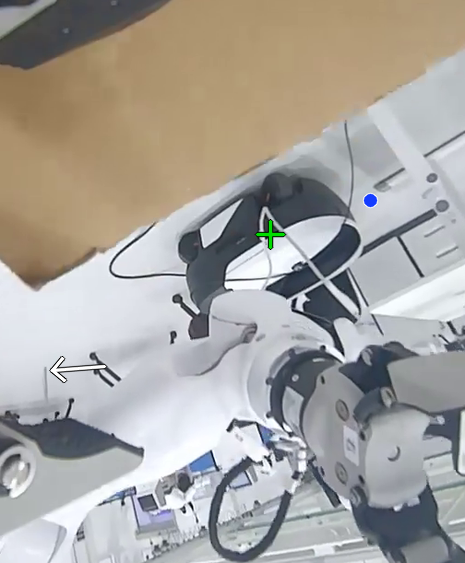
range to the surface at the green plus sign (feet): 5
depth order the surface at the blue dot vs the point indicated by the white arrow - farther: point indicated by the white arrow
